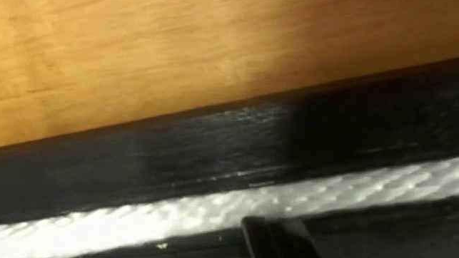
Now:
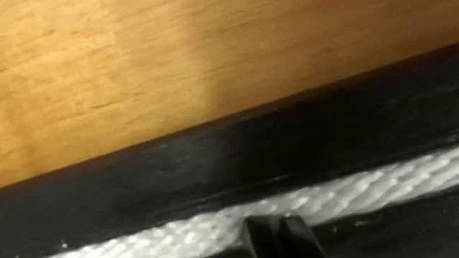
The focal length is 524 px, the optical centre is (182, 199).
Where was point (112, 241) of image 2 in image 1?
[18, 226]
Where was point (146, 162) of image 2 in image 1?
[50, 159]
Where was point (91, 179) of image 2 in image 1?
[0, 169]
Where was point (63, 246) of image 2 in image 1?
out of view
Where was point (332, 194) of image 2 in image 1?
[213, 209]
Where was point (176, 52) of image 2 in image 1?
[107, 48]
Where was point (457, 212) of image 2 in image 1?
[322, 238]
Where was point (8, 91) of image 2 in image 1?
out of view
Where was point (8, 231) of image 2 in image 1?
out of view
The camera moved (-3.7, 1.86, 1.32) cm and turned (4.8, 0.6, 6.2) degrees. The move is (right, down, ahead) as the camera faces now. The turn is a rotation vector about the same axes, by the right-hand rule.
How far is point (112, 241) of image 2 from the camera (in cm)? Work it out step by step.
In image 1: (18, 226)
Lens distortion: small
Corrected for the turn = (18, 226) rotated by (-4.8, -0.6, -6.2) degrees = (17, 289)
Shift in x = 17 - 112 = -95 px
Pixels from centre = 17 - 182 = -165 px
Depth = (focal length * move right - pixels from centre * move ahead) / shift = (524 * (-3.7) - (-165) * 1.32) / (-95) = (-1938.8 - (-217.8)) / (-95) = -1721 / (-95) = 18.1 cm
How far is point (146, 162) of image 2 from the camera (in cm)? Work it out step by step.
In image 1: (50, 159)
Lens distortion: small
Corrected for the turn = (50, 159) rotated by (-4.8, -0.6, -6.2) degrees = (43, 218)
Shift in x = 43 - 146 = -103 px
Pixels from centre = 43 - 182 = -139 px
Depth = (focal length * move right - pixels from centre * move ahead) / shift = (524 * (-3.7) - (-139) * 1.32) / (-103) = (-1938.8 - (-183.48)) / (-103) = -1755.32 / (-103) = 17.0 cm
